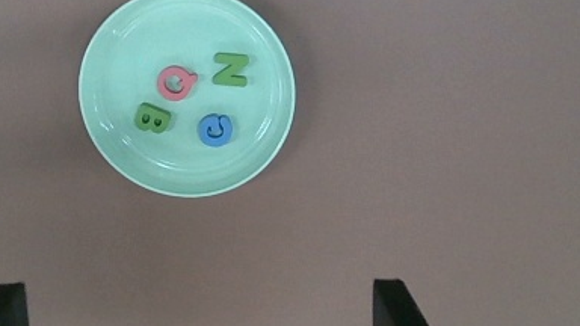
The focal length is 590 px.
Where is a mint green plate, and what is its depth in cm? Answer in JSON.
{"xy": [172, 26], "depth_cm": 54.1}
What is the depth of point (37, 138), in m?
0.575
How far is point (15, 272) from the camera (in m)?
0.609
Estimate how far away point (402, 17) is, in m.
0.531
